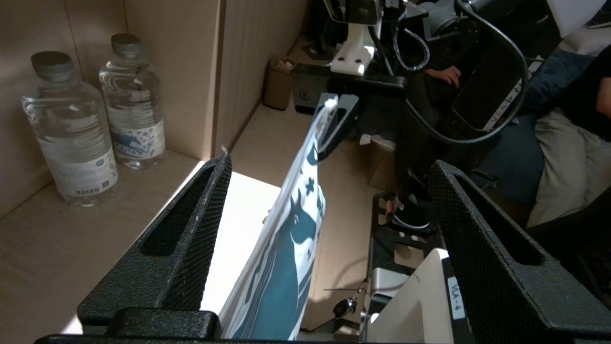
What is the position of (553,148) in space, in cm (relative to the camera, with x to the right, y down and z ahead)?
(109.3, -12.4, 135.2)

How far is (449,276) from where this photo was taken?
0.29m

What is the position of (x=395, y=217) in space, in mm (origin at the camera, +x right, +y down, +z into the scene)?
(184, 83, 633)

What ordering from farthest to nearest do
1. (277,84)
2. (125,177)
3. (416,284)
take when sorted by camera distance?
1. (277,84)
2. (125,177)
3. (416,284)

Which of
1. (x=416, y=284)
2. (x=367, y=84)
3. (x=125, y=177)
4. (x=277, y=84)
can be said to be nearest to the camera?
(x=367, y=84)

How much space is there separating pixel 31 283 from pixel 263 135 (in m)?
1.44

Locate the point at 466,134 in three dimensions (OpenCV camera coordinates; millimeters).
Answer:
(257, -68, 494)

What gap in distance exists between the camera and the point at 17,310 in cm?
31.3

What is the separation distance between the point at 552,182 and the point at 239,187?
145.3 cm

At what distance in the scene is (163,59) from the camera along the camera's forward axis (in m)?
0.39

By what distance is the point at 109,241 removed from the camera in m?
0.38

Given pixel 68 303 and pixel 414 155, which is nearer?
pixel 68 303

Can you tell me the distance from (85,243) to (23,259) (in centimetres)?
6.0

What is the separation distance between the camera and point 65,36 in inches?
13.46

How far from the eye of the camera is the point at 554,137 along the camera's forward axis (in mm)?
1365

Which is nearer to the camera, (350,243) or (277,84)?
(350,243)

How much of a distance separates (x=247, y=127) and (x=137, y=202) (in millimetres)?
1349

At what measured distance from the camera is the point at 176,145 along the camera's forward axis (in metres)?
0.50

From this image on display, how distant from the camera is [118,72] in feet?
1.12

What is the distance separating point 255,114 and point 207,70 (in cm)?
150.2

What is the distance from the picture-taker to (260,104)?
1.98 metres

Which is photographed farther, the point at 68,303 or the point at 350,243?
the point at 350,243

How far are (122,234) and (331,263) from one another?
0.99 meters
